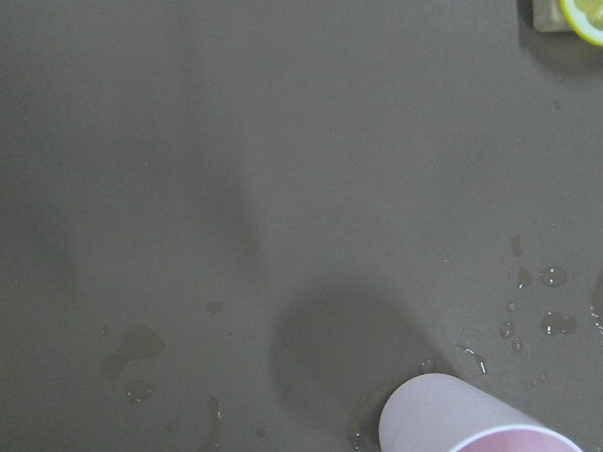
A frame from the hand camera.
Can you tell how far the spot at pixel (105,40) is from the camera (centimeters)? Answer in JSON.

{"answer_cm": 23.6}

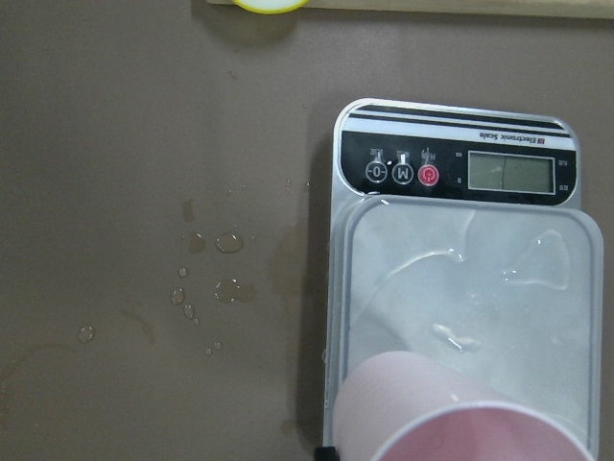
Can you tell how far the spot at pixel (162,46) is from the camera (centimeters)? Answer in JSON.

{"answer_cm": 23.6}

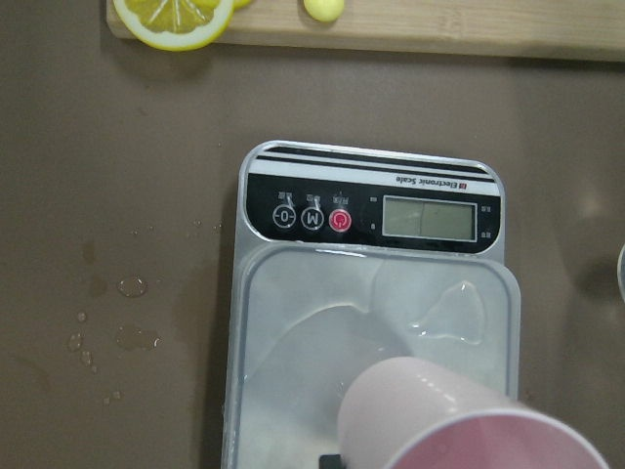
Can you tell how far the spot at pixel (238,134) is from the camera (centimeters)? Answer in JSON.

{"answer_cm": 24.9}

